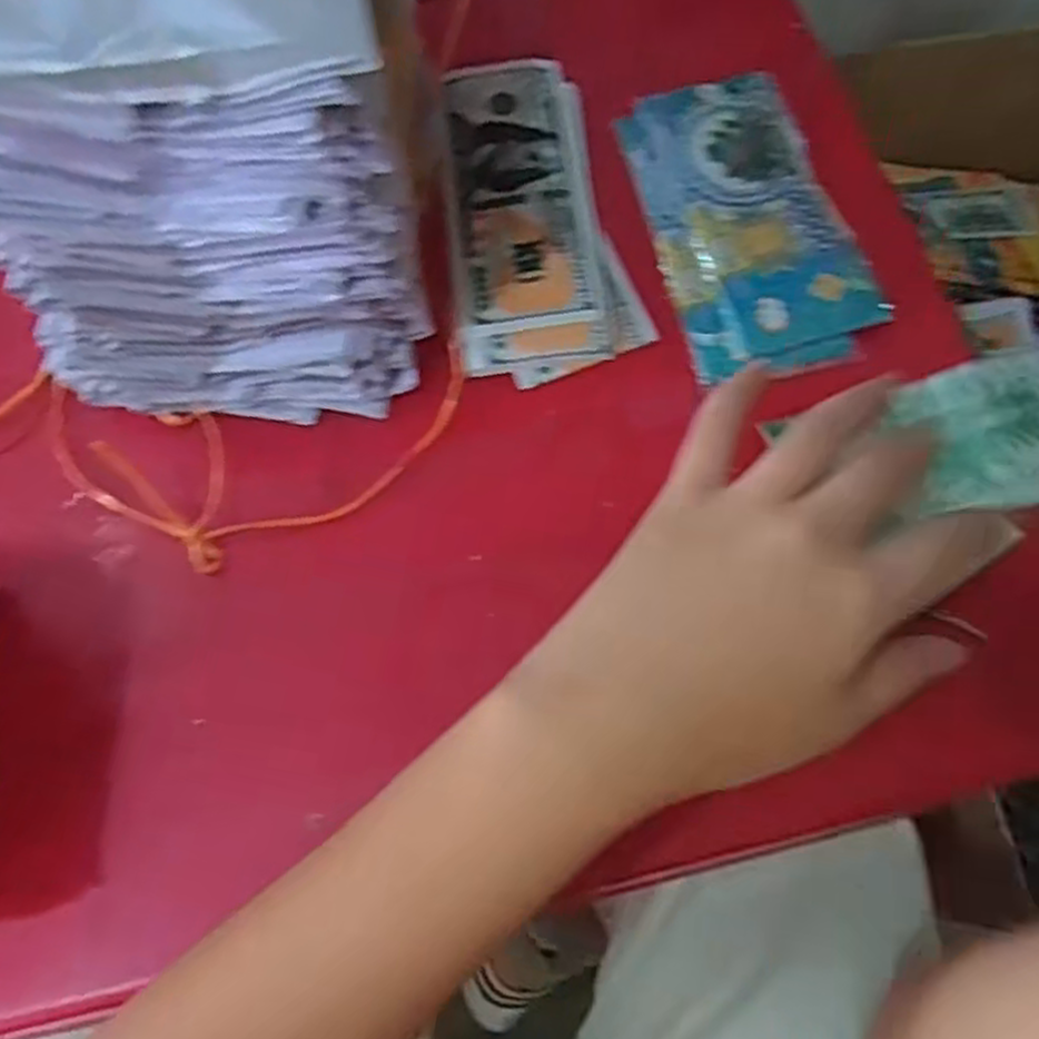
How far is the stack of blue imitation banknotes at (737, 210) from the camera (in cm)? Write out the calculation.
Edge pixels: (701, 83), (802, 370)
Real size ≈ 13.4 cm
Size in pixels = √((802 - 701)² + (370 - 83)²) = 304 px
Focal length ≈ 850 px
Distance from the camera = focal length × real size / size in pixels = 850 × 13.4 / 304 = 37.5 cm
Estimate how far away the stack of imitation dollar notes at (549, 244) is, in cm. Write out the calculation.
Edge pixels: (465, 67), (566, 377)
Real size ≈ 14.7 cm
Size in pixels = √((566 - 465)² + (377 - 67)²) = 326 px
Distance from the camera = focal length × real size / size in pixels = 850 × 14.7 / 326 = 38.3 cm
